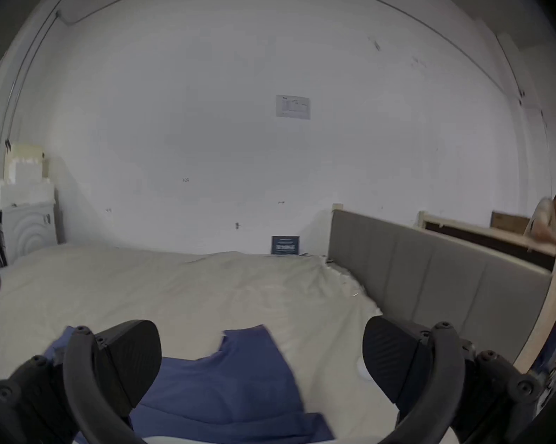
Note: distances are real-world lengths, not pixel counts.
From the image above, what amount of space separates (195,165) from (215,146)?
0.17 meters

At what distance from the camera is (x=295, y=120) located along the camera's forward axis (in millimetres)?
1174

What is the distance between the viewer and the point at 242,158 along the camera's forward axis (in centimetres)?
117.5

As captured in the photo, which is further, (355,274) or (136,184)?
(136,184)

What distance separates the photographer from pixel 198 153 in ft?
3.72

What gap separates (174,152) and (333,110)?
108.5 cm

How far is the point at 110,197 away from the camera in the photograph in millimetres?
1085

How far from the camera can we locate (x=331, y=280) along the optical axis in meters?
0.83

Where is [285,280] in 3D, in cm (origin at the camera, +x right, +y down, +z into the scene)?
(3.3, 25.2, 83.2)

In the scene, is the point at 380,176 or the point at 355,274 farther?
the point at 380,176

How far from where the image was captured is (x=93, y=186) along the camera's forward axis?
1.05 metres

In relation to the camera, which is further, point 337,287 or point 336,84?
point 336,84

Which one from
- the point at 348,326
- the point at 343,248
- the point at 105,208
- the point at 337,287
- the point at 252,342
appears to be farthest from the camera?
the point at 105,208

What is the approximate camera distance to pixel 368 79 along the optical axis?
3.839ft

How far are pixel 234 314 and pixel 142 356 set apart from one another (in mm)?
576

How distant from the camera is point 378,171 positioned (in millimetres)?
1292

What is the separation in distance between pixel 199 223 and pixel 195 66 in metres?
1.10

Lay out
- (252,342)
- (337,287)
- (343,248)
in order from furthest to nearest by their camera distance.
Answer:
(343,248), (337,287), (252,342)

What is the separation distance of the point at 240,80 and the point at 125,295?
1359 mm

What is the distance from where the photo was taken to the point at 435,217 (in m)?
1.24

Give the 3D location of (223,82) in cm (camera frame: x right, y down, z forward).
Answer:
(-34.4, -92.0, 107.4)

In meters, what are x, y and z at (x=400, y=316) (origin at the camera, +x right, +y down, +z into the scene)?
(0.374, 0.281, 0.489)

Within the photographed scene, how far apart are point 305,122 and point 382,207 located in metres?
0.81
